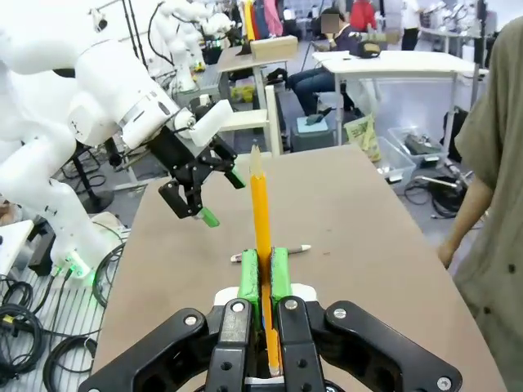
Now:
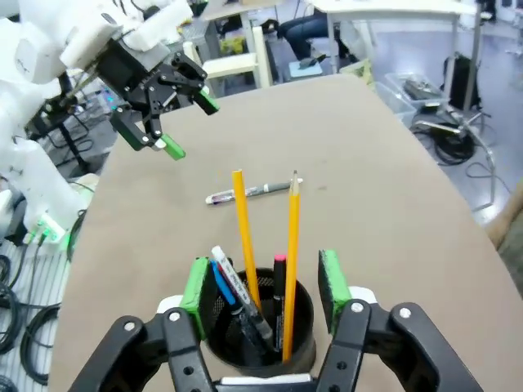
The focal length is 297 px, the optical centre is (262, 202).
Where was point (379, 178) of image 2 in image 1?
[372, 246]
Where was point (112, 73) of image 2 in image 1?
[163, 154]
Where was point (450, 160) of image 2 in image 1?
[447, 213]
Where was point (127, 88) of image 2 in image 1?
[174, 166]
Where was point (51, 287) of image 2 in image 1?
[75, 318]
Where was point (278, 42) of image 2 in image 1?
[285, 93]
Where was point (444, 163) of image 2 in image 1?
[441, 217]
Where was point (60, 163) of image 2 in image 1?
hidden
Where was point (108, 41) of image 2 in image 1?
[162, 127]
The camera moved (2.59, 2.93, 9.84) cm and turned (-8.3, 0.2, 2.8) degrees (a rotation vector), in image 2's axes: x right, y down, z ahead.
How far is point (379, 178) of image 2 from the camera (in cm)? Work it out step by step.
In image 1: (372, 246)
Lens distortion: too large to triangulate
Depth: about 39.6 cm
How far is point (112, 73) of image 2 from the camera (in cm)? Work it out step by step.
In image 1: (163, 154)
Lens distortion: too large to triangulate
Depth: about 29.6 cm
